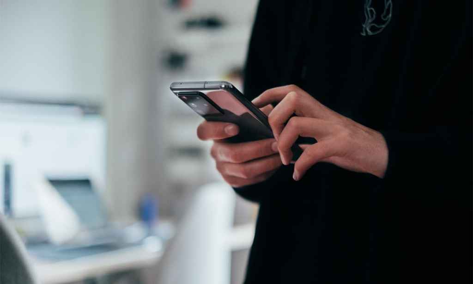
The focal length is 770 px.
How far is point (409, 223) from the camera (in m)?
1.023
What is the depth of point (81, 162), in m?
2.864
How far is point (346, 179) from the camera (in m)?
1.096
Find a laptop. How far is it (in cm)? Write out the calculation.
Pixel: (89, 221)
Opposite edges: (80, 177), (86, 255)
Apparent size = √((86 - 80)² + (255 - 177)²) = 78 px
Real size ≈ 28.0 cm
Distance = focal length × real size / apparent size = 770 × 28.0 / 78 = 276.4 cm
